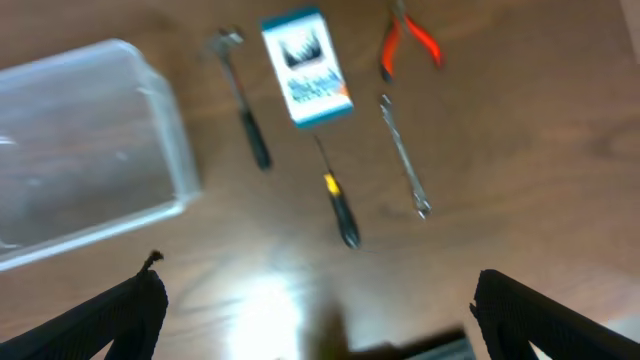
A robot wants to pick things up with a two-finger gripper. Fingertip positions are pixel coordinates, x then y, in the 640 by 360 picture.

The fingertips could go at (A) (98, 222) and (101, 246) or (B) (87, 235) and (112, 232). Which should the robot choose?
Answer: A

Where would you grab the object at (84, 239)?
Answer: [[102, 220], [111, 243]]

